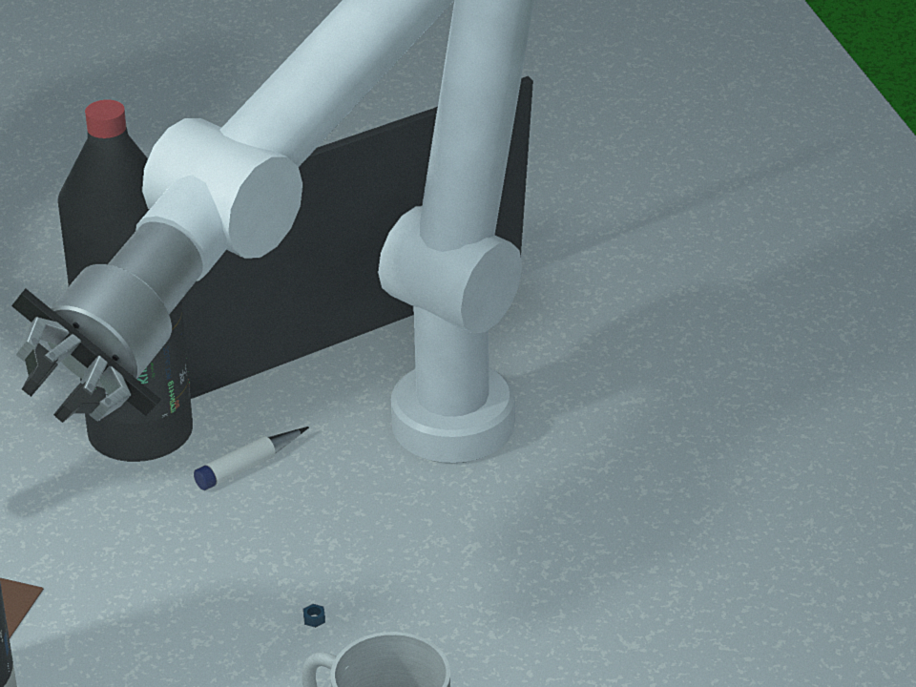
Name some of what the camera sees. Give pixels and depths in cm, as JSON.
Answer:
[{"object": "marker", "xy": [243, 459], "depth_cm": 208.9}]

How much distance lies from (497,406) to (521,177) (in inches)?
9.30

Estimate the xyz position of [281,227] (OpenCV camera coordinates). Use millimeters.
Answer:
(-127, -83, 1850)

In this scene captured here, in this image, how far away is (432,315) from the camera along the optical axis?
2.043 metres

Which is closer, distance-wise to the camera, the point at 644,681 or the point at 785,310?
the point at 644,681

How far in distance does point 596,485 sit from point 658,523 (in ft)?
0.220

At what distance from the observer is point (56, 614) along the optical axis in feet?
6.453

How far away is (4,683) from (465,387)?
457 millimetres

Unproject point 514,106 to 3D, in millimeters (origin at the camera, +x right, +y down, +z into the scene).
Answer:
(44, -182, 1980)

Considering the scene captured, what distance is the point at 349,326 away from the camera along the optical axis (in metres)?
2.231

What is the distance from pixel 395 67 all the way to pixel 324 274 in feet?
1.619

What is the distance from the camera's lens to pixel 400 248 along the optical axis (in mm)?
2028

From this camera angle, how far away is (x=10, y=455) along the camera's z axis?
2.122 meters

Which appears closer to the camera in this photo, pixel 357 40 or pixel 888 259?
pixel 357 40

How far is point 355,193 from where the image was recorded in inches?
84.11

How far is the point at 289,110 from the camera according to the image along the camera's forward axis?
1832 mm

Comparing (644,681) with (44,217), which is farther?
(44,217)

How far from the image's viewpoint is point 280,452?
212.0 centimetres
